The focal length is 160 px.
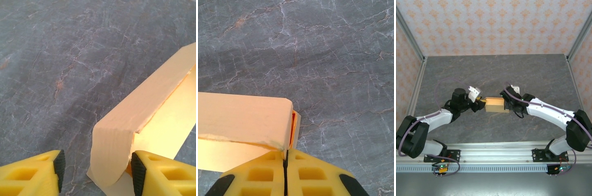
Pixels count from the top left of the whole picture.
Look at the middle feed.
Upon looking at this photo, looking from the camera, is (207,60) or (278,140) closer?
(278,140)

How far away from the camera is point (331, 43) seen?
0.210m

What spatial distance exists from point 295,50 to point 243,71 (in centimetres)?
7.5

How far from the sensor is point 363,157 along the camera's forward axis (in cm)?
19.3

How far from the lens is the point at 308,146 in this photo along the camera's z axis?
197 mm

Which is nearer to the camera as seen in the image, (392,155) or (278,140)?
(278,140)

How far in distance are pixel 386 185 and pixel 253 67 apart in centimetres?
21.5

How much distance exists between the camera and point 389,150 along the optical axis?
19.3cm

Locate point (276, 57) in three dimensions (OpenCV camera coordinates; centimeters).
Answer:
(-2.5, -5.4, 21.1)

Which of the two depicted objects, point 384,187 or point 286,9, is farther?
point 286,9

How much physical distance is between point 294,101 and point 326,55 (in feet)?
0.240

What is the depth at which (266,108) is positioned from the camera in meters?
0.099

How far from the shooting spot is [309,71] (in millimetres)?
207

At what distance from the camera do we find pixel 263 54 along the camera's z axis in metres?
0.212

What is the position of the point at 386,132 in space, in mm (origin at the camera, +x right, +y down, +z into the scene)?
(107, 40, 195)

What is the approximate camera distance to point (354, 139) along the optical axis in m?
0.196

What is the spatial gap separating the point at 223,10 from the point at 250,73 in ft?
0.341

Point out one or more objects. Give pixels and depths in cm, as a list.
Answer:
- box (223, 116): 9.5 cm
